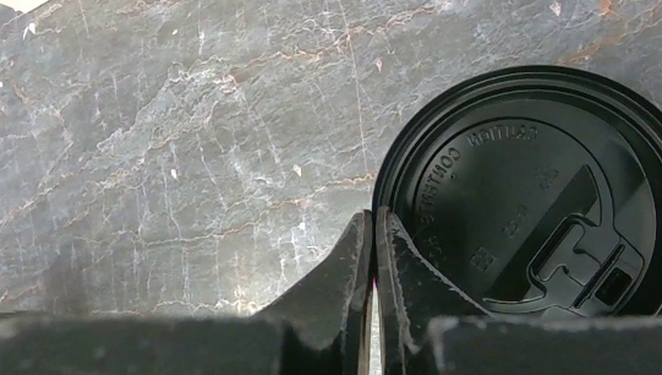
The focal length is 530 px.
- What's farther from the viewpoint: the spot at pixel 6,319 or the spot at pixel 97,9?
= spot at pixel 97,9
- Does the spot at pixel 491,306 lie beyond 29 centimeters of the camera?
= nope
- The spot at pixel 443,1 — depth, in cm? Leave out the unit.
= 21
